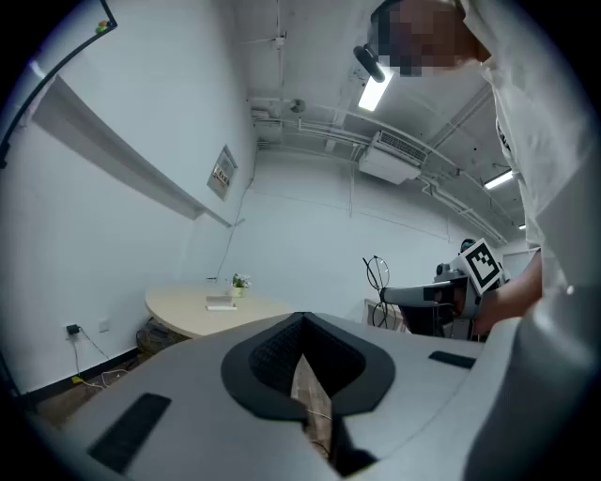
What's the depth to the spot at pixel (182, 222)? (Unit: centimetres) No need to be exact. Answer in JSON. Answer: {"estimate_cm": 121}
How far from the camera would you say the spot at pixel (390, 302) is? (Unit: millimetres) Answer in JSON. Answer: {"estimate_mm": 188}
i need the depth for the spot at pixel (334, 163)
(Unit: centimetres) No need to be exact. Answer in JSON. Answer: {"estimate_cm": 251}
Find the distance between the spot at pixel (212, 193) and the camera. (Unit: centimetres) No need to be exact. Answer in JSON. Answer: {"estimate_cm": 141}
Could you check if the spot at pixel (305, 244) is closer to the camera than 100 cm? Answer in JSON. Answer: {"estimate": false}
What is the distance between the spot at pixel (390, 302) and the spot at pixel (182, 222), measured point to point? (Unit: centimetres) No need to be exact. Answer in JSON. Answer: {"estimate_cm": 171}
